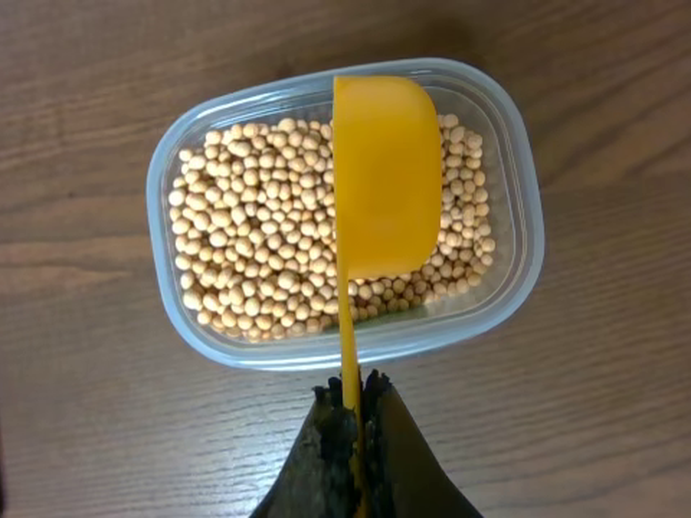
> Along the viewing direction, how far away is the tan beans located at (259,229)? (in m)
0.205
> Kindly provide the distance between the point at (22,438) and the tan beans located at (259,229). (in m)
0.209
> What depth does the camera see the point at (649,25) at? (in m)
0.258
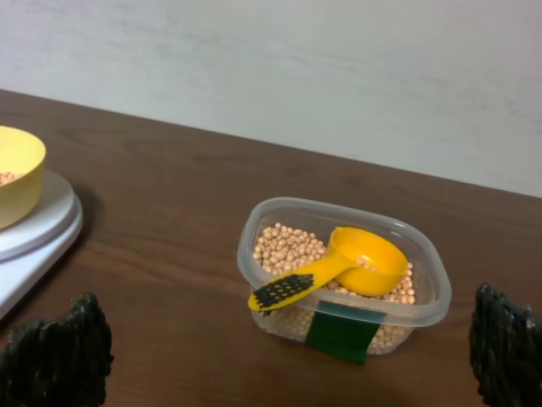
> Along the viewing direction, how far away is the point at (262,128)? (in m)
0.609
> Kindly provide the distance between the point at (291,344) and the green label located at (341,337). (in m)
0.042
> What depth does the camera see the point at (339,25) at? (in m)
0.522
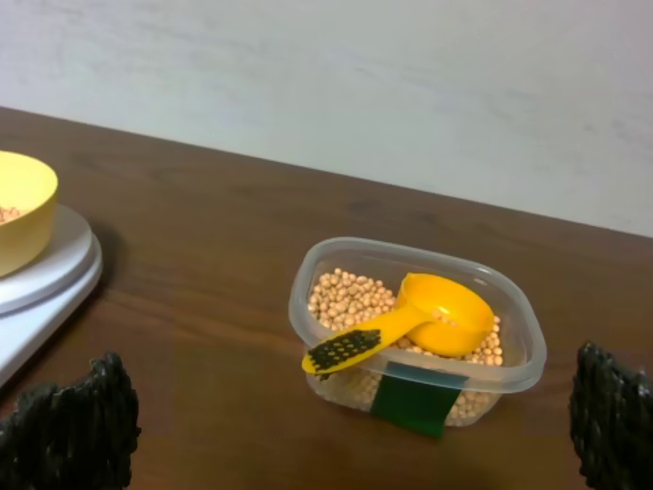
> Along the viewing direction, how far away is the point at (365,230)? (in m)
0.497
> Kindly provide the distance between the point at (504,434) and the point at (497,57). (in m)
0.440
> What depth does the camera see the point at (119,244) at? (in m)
0.400
